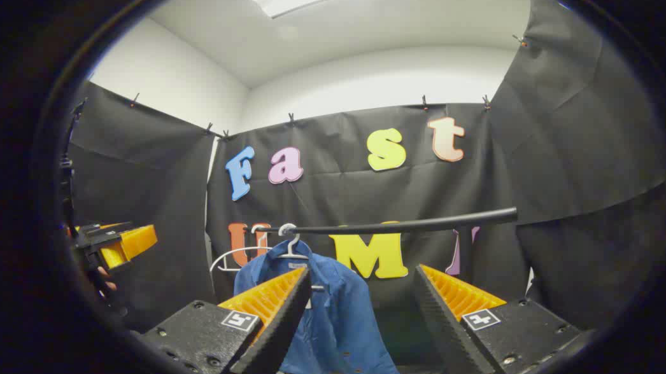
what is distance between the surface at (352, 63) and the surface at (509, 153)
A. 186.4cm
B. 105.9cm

A

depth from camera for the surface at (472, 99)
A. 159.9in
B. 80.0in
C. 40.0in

C

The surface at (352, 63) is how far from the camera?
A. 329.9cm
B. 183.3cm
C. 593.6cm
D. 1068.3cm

B

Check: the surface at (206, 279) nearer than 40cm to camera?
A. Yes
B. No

B

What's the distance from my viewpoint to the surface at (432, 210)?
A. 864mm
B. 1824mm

A

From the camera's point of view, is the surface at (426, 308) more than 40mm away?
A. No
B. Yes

B

